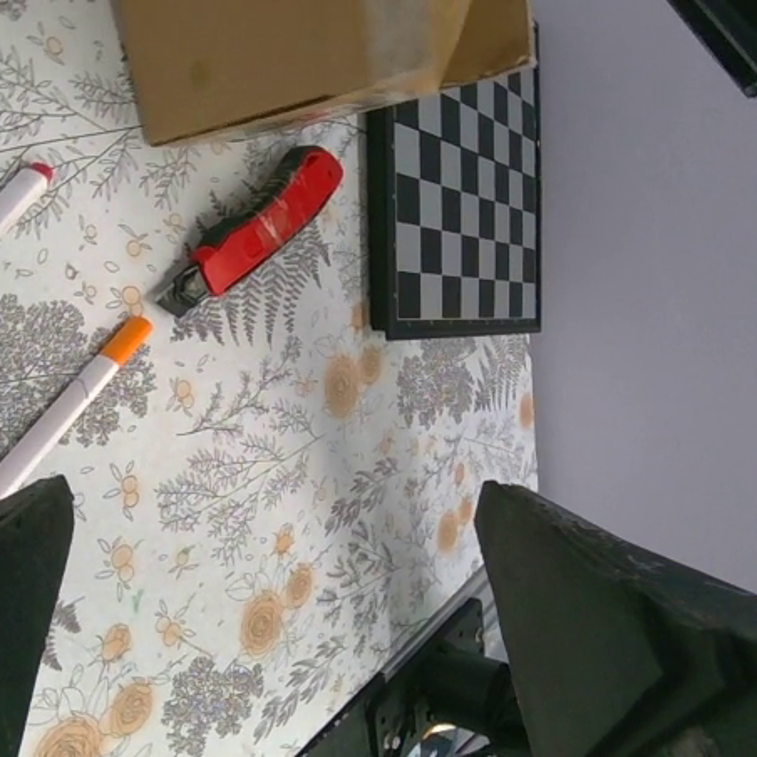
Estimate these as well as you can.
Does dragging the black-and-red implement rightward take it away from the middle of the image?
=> No.
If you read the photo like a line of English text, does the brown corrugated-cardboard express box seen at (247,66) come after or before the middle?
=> Before.
